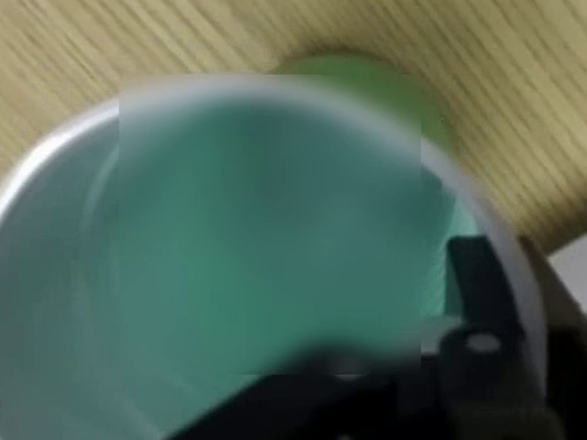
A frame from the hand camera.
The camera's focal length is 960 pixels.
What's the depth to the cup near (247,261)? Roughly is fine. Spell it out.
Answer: Two hundred twenty-four millimetres.
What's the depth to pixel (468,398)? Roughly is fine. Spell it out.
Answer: One hundred ten millimetres.
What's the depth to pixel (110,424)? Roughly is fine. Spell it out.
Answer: One hundred eighty millimetres.
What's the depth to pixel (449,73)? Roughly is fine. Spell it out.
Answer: Two hundred forty-seven millimetres.
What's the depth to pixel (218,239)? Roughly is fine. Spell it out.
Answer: Two hundred eighteen millimetres.
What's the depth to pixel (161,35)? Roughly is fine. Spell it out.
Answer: Two hundred fifty-eight millimetres.
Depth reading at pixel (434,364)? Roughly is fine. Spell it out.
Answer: One hundred twenty-eight millimetres.
